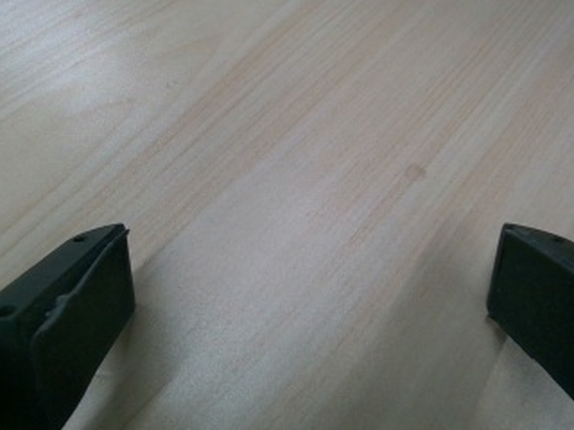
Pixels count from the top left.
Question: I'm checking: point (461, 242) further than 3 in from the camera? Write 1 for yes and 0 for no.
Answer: 1

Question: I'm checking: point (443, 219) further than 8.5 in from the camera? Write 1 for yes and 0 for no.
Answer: 0

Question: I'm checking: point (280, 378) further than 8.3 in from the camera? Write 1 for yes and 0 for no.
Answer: 0

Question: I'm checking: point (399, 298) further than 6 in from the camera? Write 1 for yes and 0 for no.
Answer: 0

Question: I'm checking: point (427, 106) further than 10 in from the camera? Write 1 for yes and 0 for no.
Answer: 0

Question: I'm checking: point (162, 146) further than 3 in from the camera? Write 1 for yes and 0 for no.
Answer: 1

